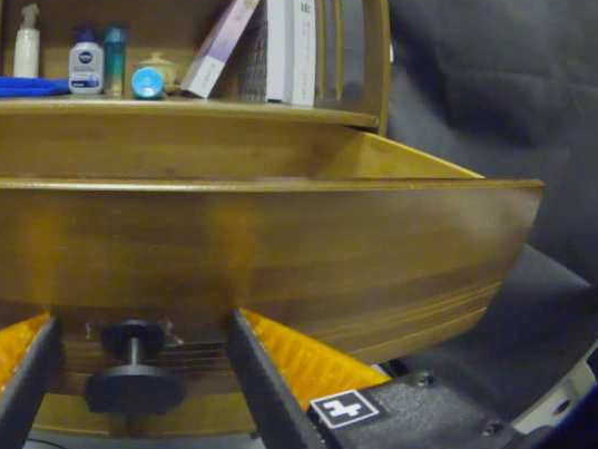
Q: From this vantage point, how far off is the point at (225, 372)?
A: About 175 millimetres
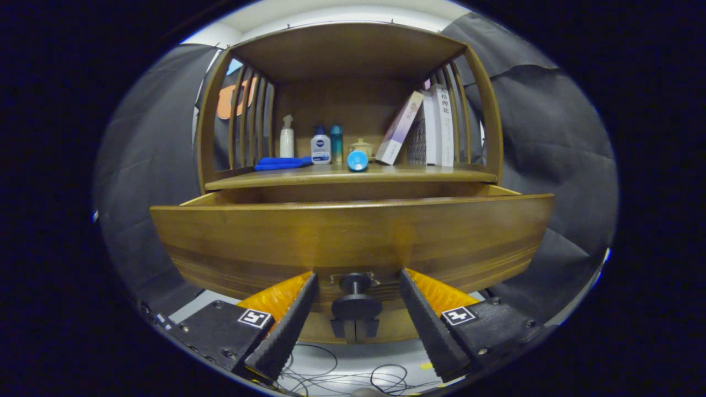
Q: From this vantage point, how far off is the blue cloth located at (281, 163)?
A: About 425 millimetres
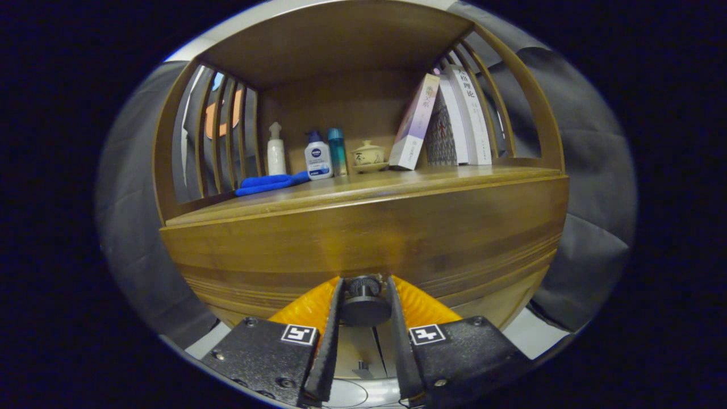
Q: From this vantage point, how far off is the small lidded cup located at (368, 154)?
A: About 382 millimetres
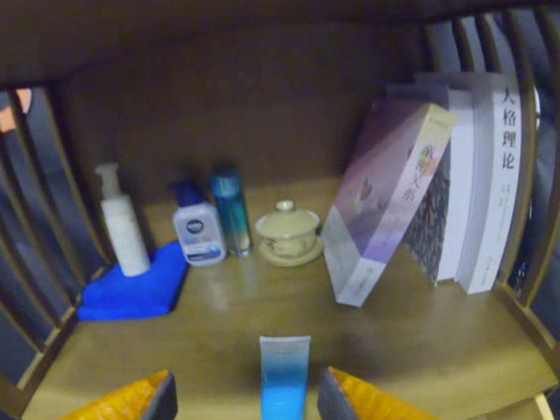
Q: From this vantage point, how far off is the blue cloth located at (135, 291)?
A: About 339 millimetres
